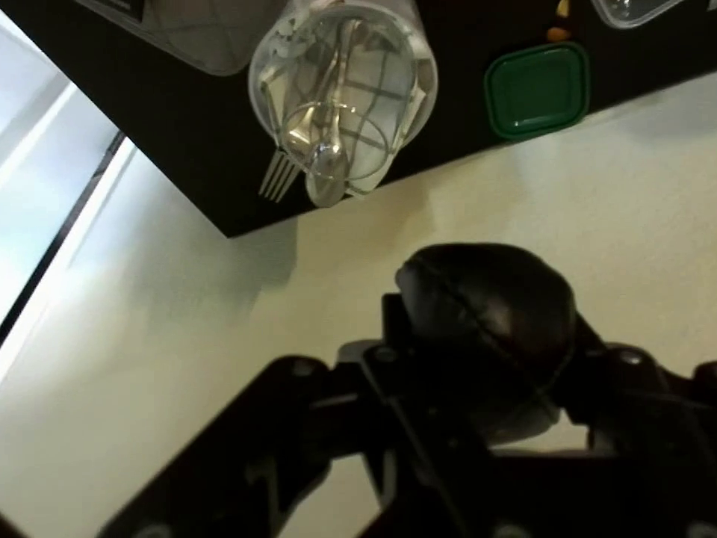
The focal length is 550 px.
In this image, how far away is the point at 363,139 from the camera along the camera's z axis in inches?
16.81

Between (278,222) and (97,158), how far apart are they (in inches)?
26.14

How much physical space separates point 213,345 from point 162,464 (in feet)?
0.425

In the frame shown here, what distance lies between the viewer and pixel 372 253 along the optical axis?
0.560 m

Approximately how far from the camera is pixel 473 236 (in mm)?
504

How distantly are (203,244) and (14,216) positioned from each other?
450mm

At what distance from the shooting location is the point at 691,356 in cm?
34.3

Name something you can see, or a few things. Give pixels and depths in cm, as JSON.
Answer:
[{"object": "pale wall", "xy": [698, 239], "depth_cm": 39.1}, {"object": "dark counter", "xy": [198, 134], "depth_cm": 57.9}]

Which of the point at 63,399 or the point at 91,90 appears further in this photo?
the point at 63,399

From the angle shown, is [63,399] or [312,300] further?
[63,399]

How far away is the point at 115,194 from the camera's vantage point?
41.05 inches

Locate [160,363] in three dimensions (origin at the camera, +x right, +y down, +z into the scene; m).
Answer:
(-0.226, 0.108, 0.633)

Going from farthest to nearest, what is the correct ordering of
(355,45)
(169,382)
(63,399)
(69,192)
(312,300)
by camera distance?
(69,192), (63,399), (169,382), (312,300), (355,45)

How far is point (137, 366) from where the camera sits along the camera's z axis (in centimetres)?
65.2

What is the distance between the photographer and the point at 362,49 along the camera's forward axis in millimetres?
421

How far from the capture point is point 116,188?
1066mm

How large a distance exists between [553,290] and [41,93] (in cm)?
124.8

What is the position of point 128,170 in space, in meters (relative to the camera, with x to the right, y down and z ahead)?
(-0.452, -0.193, 1.089)
